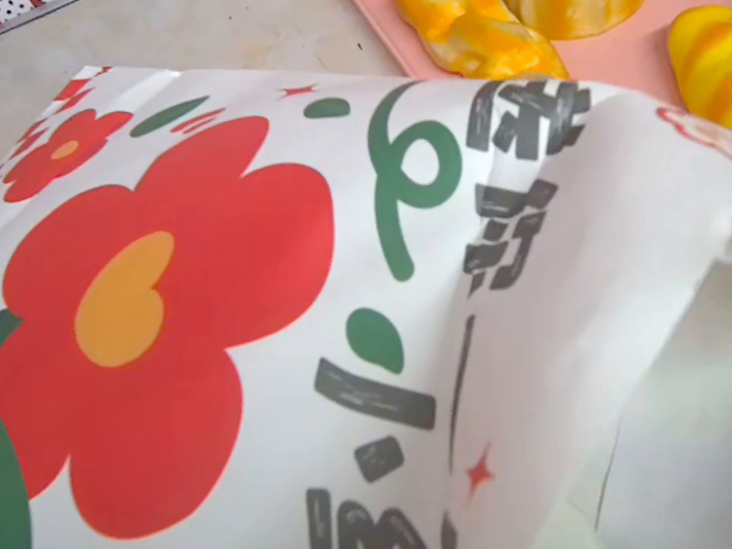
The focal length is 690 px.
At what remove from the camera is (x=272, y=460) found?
13.6 cm

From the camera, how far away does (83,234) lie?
7.58 inches

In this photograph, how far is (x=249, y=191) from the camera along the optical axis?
173mm

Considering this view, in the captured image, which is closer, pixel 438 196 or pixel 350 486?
pixel 350 486

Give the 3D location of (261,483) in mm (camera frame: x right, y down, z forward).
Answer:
(-18, 37, 135)

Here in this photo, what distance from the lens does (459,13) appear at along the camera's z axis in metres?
0.37

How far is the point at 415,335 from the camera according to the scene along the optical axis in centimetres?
13.7

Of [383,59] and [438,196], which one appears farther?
[383,59]

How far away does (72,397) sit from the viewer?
0.533ft

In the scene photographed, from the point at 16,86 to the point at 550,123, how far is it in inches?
17.14

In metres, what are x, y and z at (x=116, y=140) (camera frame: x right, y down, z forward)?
(-0.072, -0.038, 0.217)

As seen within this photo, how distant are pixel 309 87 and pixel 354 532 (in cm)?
11.7

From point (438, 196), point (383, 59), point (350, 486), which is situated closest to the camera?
point (350, 486)

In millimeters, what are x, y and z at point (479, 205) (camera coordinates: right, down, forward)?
(25, -14, 145)

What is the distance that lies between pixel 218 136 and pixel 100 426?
7.7 cm

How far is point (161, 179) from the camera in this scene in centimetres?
19.2

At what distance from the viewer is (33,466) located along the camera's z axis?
158 mm

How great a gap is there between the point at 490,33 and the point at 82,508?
11.36 inches

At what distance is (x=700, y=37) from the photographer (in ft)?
1.03

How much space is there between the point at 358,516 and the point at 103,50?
43.4cm

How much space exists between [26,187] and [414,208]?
13.2 centimetres

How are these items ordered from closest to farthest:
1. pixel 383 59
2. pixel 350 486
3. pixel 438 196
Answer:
1. pixel 350 486
2. pixel 438 196
3. pixel 383 59
